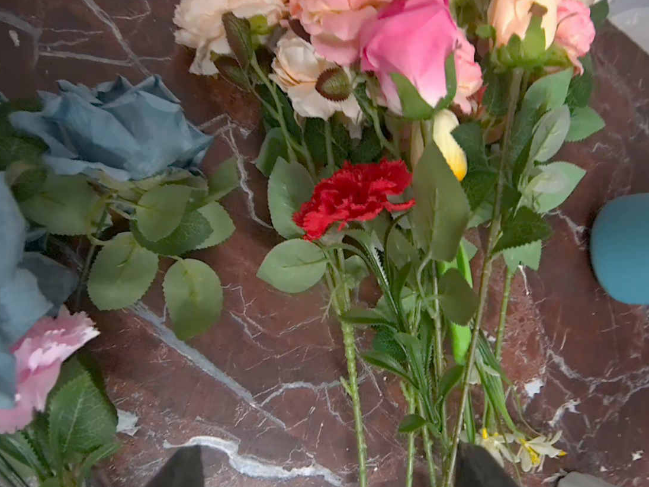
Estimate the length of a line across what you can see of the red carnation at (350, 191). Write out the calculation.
True size ≈ 3.0 cm
Opposite edges: (342, 167), (360, 221)
Size in the image = √((360 − 342)² + (221 − 167)²) = 57 px
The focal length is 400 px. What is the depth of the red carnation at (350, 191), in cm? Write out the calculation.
Depth = focal length × true size ÷ size in the image = 400 × 3.0 ÷ 57 = 21.1 cm
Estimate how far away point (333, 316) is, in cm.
29.2
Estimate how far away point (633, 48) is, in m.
0.439
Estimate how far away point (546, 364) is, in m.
0.366
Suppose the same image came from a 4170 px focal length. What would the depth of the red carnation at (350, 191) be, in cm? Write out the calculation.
Depth = focal length × true size ÷ size in the image = 4170 × 3.0 ÷ 57 = 219.5 cm
